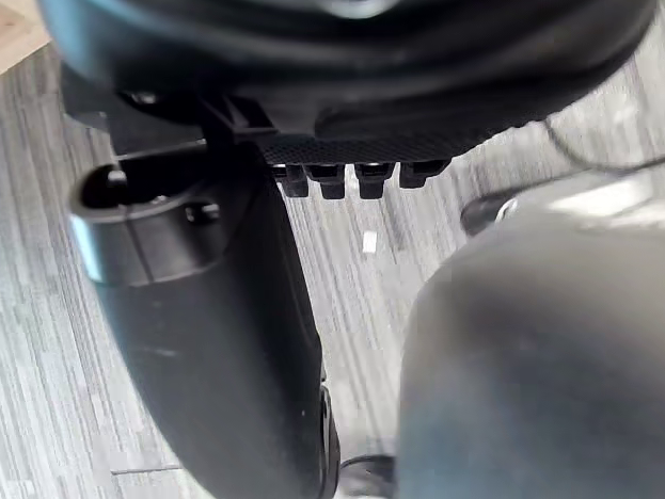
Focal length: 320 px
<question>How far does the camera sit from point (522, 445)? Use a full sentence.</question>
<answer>From the viewpoint of this photo, point (522, 445) is 0.072 metres away.</answer>
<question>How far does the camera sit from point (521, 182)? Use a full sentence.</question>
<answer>From the viewpoint of this photo, point (521, 182) is 0.507 metres away.</answer>
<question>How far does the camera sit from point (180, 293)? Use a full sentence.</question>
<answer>From the viewpoint of this photo, point (180, 293) is 0.050 metres away.</answer>
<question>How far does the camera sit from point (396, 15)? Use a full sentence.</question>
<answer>From the viewpoint of this photo, point (396, 15) is 0.041 metres away.</answer>
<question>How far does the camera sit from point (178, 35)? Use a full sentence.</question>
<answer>From the viewpoint of this photo, point (178, 35) is 0.043 metres away.</answer>
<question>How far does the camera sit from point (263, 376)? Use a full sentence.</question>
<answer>From the viewpoint of this photo, point (263, 376) is 0.060 metres away.</answer>
